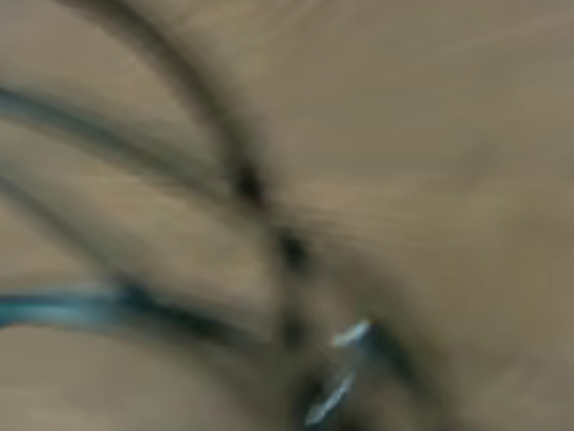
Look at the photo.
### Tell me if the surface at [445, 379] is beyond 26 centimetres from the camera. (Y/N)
Y

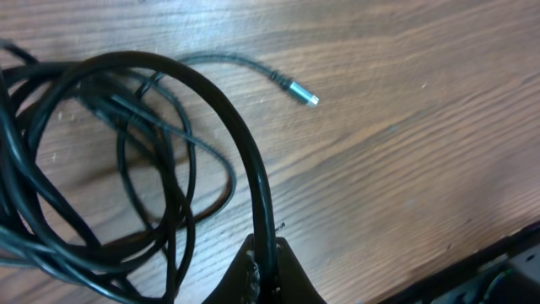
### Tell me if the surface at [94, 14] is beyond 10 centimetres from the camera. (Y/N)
Y

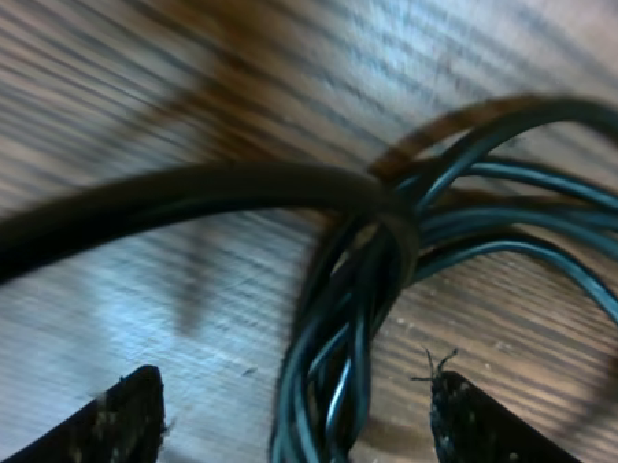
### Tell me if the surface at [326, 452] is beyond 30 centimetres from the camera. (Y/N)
N

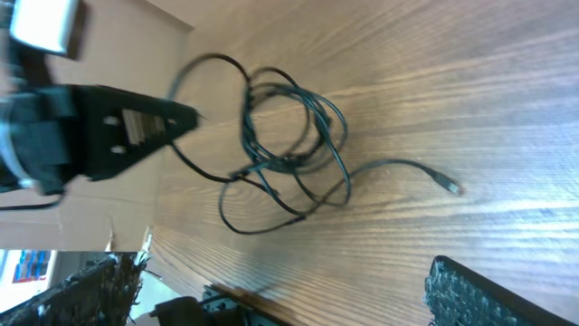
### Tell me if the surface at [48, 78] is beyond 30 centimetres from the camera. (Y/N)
N

